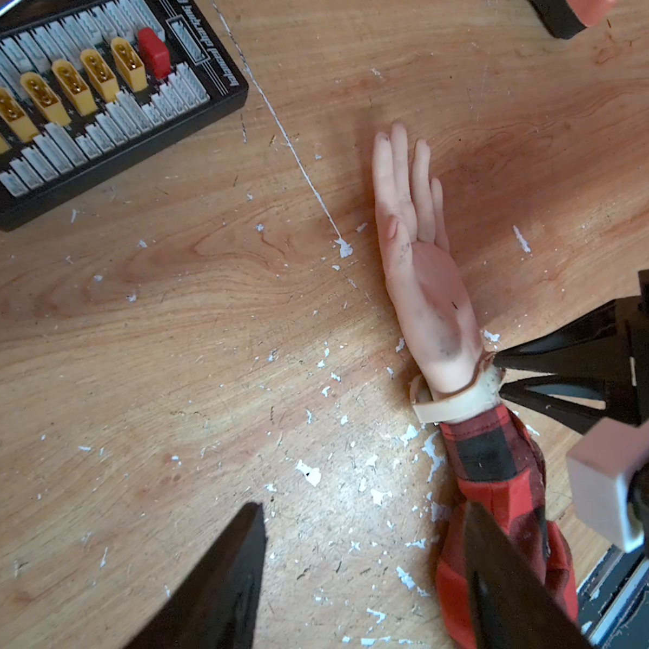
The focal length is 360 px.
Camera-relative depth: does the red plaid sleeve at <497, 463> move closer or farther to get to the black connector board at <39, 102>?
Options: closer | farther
closer

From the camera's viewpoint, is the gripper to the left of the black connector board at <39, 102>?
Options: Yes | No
No

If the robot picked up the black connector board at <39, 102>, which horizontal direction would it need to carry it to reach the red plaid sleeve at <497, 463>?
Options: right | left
right

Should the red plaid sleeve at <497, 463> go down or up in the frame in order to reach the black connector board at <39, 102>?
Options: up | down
up

